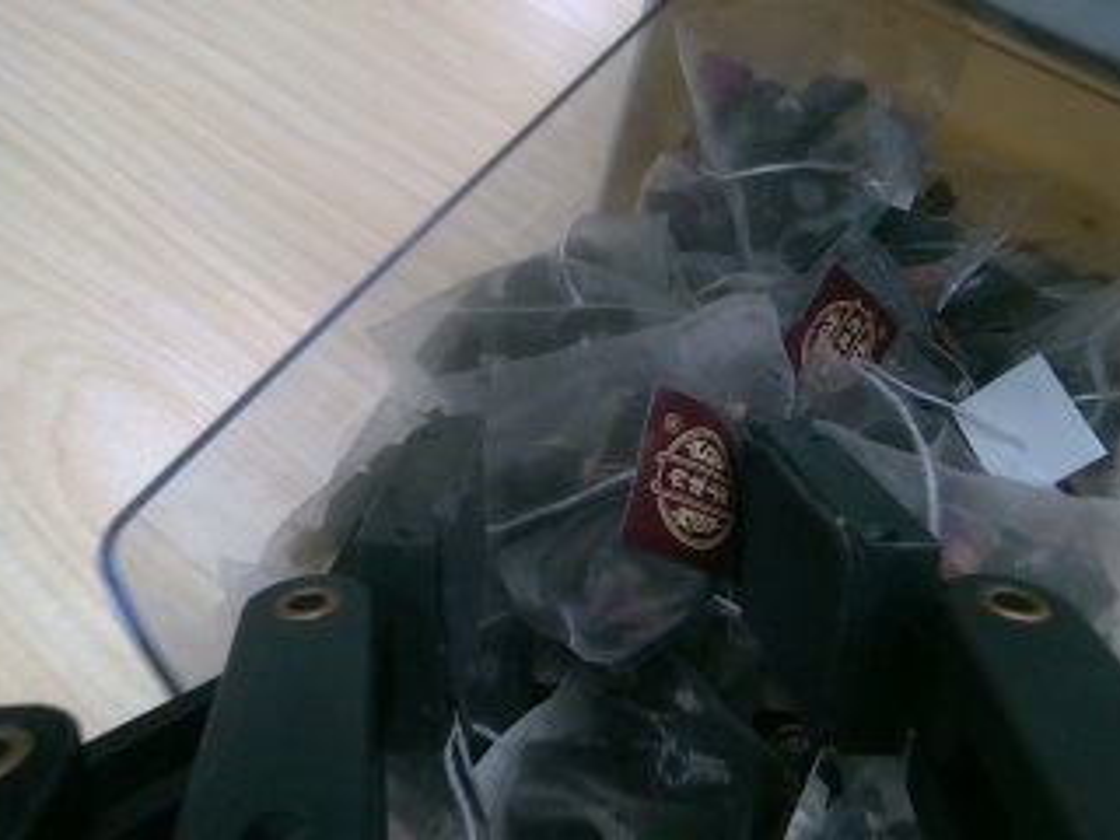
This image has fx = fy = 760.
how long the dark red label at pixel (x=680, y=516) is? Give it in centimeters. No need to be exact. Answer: 2 centimeters
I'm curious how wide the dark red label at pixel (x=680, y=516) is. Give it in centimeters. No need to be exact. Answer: 1 centimeter
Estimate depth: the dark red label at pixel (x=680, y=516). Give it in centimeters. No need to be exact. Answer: 9 centimeters
